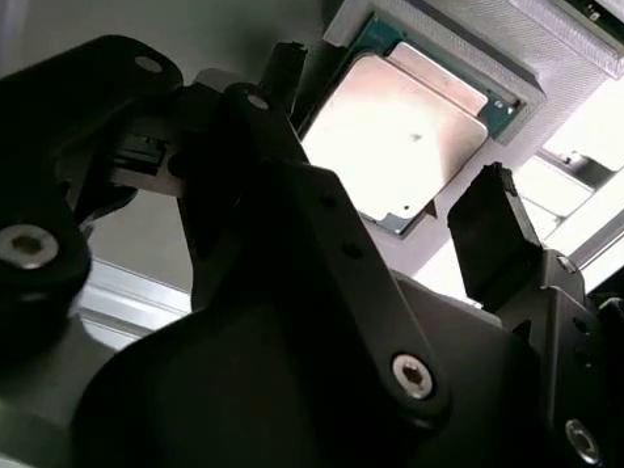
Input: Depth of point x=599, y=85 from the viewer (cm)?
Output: 13.9
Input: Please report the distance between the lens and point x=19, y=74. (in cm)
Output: 8.6
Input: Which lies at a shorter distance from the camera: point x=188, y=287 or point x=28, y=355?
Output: point x=28, y=355
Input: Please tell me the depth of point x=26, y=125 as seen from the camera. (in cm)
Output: 7.8
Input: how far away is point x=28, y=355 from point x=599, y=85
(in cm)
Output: 14.8
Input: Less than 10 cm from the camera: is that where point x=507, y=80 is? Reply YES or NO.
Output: NO.
